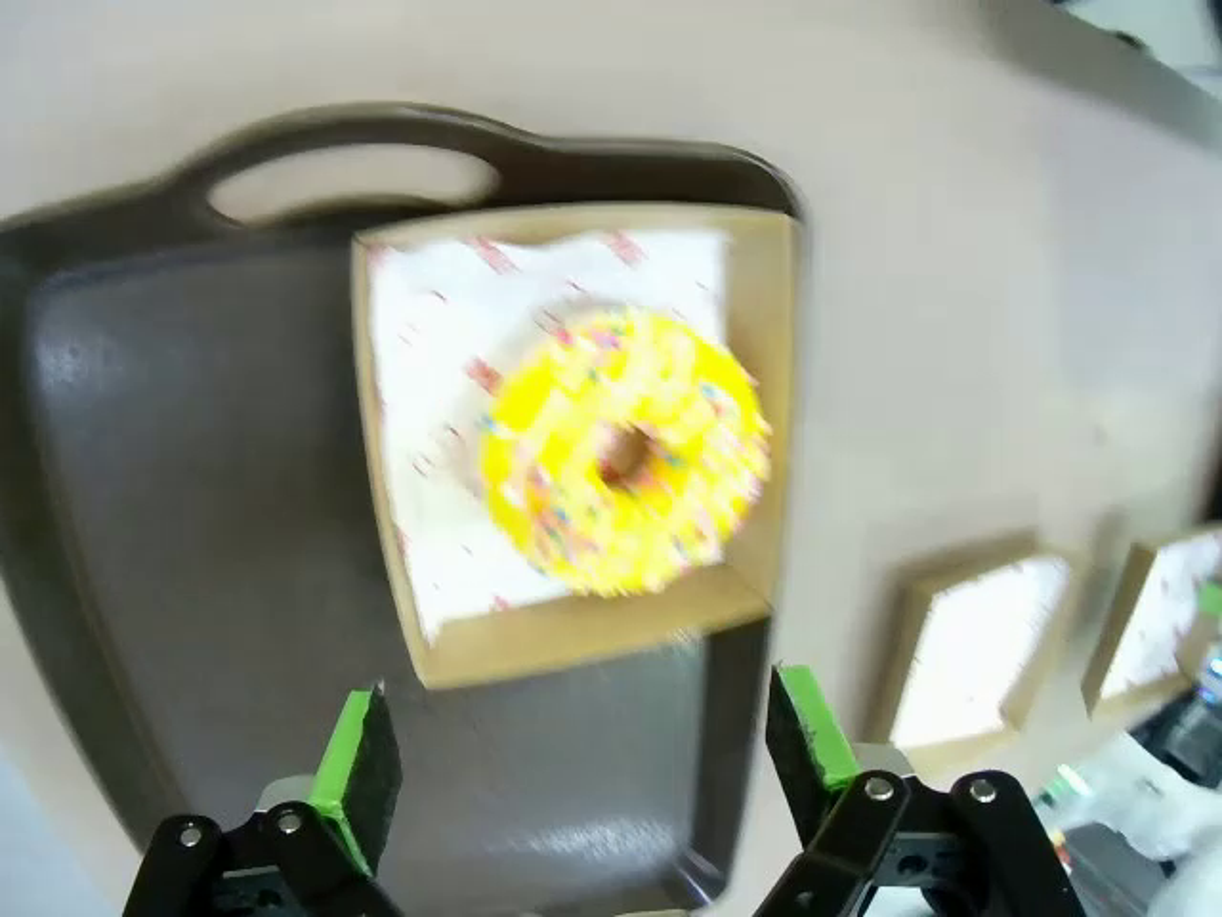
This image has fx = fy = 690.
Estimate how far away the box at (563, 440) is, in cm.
22.3
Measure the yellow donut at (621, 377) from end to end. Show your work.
Physical size ≈ 8.8 cm
Edges: (548, 574), (693, 333)
Size in pixels = sqrt((693 - 548)^2 + (574 - 333)^2) = 281 px
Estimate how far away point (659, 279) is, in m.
0.22
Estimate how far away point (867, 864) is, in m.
0.08
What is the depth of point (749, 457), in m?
0.22
